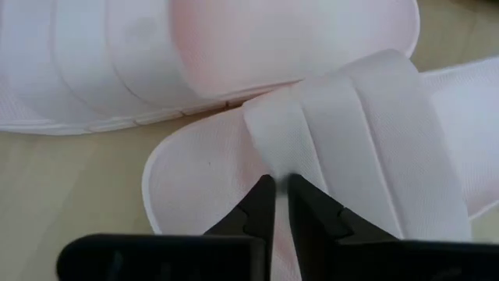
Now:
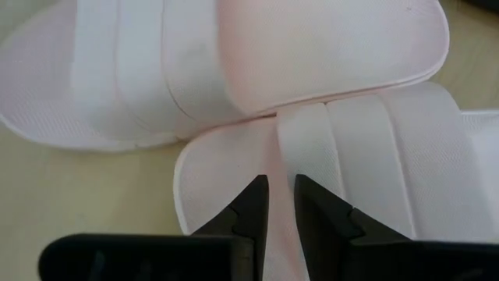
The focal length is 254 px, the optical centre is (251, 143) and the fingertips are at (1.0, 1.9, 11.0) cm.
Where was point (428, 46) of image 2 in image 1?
[400, 25]
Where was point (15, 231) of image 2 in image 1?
out of view
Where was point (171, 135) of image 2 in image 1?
[126, 119]
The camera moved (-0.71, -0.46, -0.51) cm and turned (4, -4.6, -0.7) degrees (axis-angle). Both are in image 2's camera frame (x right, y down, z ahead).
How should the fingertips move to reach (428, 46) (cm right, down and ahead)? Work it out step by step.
Same point in image 1: (400, 25)
Lens distortion: small
Without the rotation = (400, 25) rotated by (-4, 4.6, 0.7) degrees = (425, 42)
Disparity in y = 42 - 46 = -4 px, too small to triangulate
Estimated depth ≈ 14.9 cm
Right of the camera ≈ 10.5 cm
Down from the camera ≈ -5.8 cm
Offset = (right, down, depth) - fingertips = (10.5, -5.8, 14.9) - (1.0, 1.9, 11.0) = (9.5, -7.7, 3.9) cm
Would closing now pinch that exact spot? no
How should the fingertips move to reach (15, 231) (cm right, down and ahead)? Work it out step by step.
Same point in image 1: out of view, so can't triangulate
Estimated depth ≈ 14.3 cm
Right of the camera ≈ -13.5 cm
Down from the camera ≈ 5.0 cm
Offset = (right, down, depth) - fingertips = (-13.5, 5.0, 14.3) - (1.0, 1.9, 11.0) = (-14.5, 3.1, 3.3) cm
Would closing now pinch that exact spot? no
